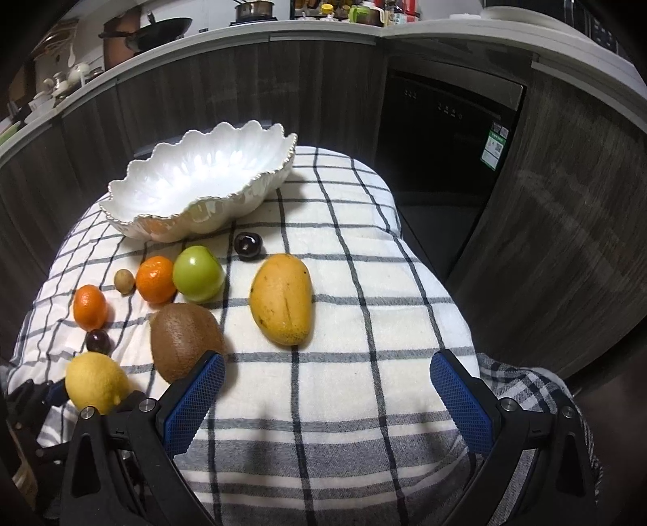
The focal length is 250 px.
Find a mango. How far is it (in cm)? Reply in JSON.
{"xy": [280, 298], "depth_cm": 17.9}
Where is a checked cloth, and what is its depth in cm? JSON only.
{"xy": [364, 283], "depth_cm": 23.0}
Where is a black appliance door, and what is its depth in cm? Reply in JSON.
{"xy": [445, 134], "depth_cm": 45.9}
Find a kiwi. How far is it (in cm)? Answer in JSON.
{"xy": [184, 340], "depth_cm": 13.6}
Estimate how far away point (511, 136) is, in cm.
27.6
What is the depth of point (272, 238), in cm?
26.7
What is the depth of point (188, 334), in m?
0.139
